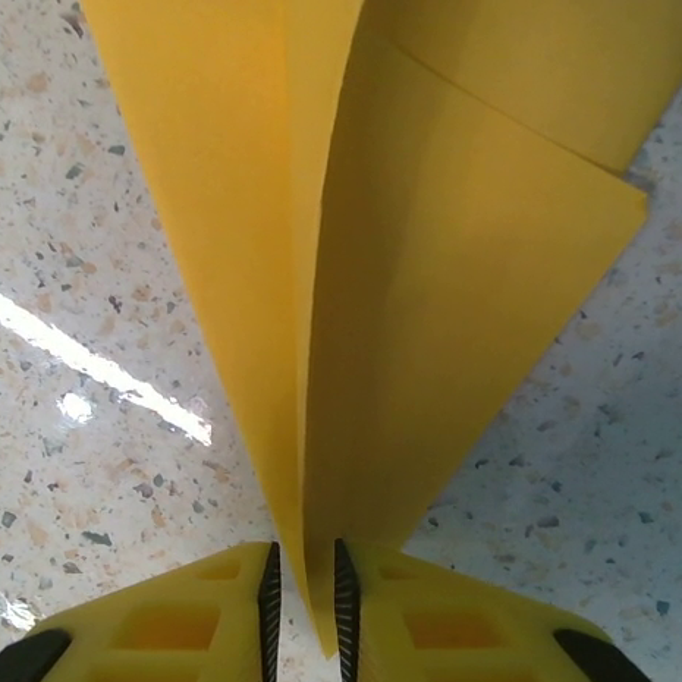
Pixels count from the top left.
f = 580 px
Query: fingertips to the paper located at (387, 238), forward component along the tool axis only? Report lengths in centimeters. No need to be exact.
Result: 2 cm in the pointing direction.
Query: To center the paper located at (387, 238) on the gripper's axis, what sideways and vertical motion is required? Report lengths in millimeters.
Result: The in-plane displacement from the gripper axis to the paper located at (387, 238) amounts to 12 mm to the right and 49 mm up.
